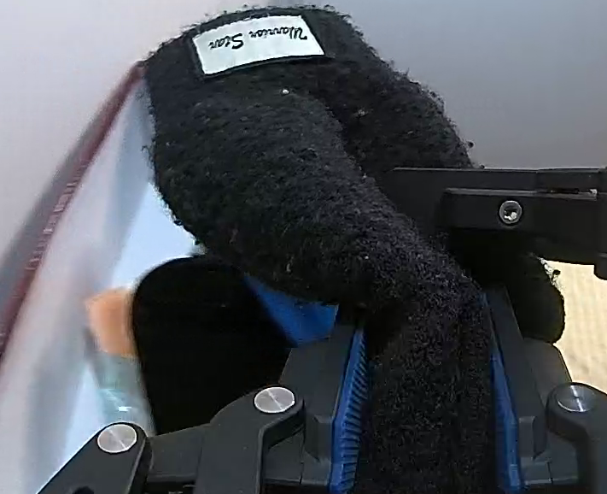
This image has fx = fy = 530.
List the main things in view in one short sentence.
A fuzzy black fabric item with a white label, a black and blue gripper, a smooth black object and a blurry orange object are in view.
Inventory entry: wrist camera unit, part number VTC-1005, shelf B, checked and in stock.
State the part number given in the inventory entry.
The part number is VTC-1005.
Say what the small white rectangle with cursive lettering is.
It is a fabric label.
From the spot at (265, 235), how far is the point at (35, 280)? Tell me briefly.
Roughly 15.7 cm in a straight line.
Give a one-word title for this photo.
Grasp
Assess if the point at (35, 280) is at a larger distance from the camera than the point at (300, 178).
Yes
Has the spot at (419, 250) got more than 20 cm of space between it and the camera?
No
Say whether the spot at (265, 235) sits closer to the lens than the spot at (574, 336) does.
Yes
